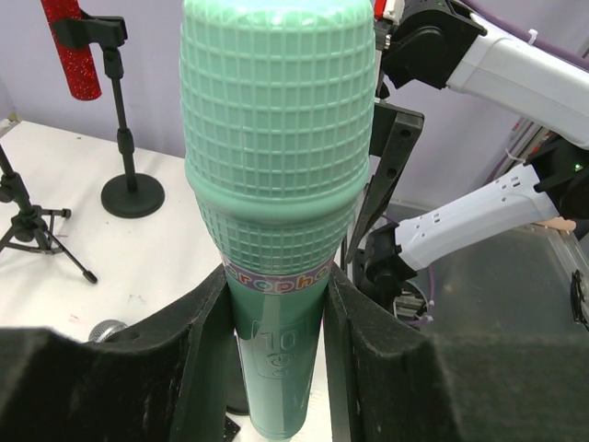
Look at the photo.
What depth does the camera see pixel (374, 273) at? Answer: 54.1 centimetres.
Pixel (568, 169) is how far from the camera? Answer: 37.8 centimetres.
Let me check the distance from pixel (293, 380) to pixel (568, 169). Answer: 39.1 centimetres.
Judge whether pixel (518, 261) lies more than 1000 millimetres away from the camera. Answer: No.
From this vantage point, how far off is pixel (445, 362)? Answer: 3.3 centimetres.
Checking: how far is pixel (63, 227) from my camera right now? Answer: 60.2 centimetres.
